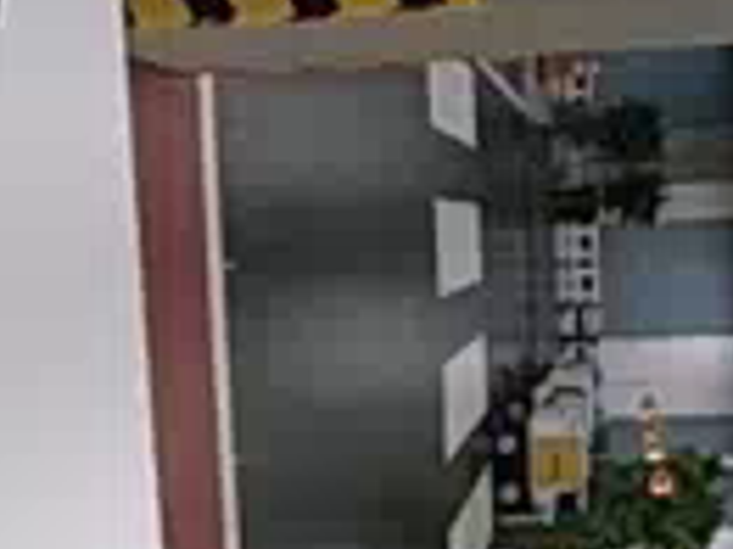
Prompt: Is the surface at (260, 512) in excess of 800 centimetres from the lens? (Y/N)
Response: N

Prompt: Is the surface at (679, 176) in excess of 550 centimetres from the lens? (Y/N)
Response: Y

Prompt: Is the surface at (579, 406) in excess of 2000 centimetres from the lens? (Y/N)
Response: N

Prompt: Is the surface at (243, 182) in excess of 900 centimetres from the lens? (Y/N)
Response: N

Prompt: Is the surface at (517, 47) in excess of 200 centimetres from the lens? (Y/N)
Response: Y

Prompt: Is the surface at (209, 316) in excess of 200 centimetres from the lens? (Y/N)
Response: Y

